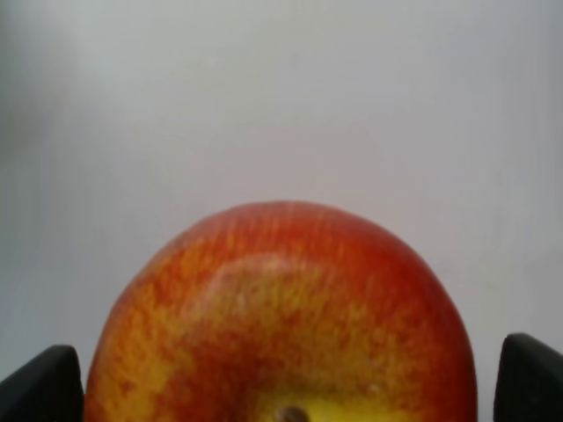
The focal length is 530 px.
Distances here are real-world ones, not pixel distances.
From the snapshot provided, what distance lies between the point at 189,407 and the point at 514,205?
112 mm

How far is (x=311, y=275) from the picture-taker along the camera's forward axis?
0.089 meters

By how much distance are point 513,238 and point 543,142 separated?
1.12 inches

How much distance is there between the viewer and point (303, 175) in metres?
0.151

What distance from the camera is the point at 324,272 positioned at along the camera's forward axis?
3.53 inches

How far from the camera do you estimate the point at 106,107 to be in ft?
0.485

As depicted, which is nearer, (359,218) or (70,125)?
(359,218)

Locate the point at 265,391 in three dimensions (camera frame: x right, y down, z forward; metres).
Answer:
(-0.002, 0.030, 0.090)

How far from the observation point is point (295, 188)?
5.98 inches

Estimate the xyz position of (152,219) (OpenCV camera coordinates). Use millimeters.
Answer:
(-36, 1, 152)

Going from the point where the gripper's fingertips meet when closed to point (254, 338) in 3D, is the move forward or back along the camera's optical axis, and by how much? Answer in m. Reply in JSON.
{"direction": "back", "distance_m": 0.032}

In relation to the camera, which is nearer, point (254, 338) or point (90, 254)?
point (254, 338)

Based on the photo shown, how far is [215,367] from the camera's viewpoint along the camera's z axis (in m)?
0.087

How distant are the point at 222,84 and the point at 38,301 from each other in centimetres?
8.1

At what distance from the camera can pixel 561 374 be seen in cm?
9.4

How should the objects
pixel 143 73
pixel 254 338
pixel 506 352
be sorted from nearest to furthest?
1. pixel 254 338
2. pixel 506 352
3. pixel 143 73

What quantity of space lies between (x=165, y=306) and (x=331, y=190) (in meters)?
0.076

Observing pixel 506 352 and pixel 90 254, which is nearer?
pixel 506 352

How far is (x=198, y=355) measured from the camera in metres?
0.086

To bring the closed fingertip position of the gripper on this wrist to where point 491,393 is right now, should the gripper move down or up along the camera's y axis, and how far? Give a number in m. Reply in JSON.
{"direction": "down", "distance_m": 0.023}

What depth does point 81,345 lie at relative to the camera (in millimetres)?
112

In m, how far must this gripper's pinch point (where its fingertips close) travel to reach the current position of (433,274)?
0.049

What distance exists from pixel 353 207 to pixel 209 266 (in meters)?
0.072

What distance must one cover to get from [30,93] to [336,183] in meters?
0.088

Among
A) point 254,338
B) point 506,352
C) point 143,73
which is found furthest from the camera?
point 143,73

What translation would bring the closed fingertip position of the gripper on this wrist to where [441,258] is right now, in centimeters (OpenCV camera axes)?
(4.2, -1.8, 3.5)

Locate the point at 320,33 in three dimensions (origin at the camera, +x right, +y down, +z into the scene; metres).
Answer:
(0.011, -0.050, 0.147)
